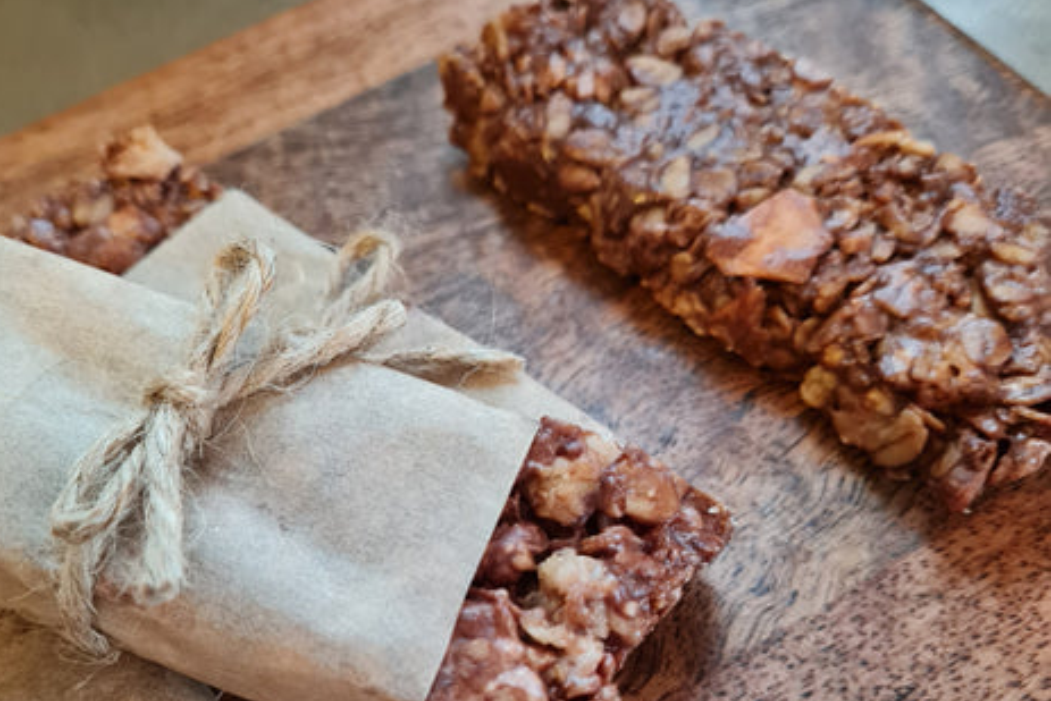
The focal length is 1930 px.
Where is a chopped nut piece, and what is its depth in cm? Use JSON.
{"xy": [772, 239], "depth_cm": 23.0}
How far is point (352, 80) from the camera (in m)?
0.272
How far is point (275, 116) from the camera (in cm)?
26.9
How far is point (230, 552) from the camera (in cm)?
19.7
